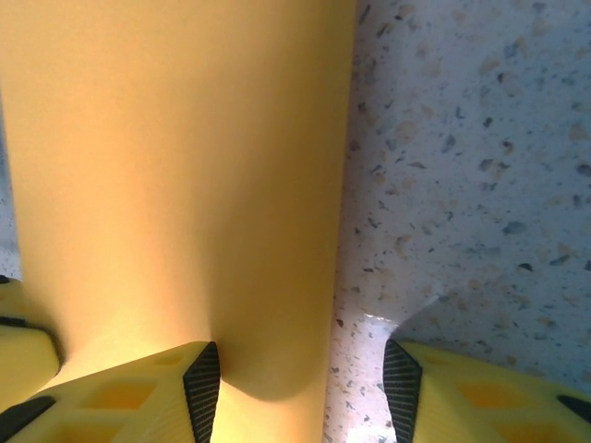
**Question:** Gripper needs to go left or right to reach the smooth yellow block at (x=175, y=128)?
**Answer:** left

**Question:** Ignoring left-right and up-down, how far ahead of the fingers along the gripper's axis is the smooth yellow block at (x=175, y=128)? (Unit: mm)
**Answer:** about 10 mm

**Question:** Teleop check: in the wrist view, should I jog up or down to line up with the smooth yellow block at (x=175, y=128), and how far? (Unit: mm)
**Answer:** up by 57 mm

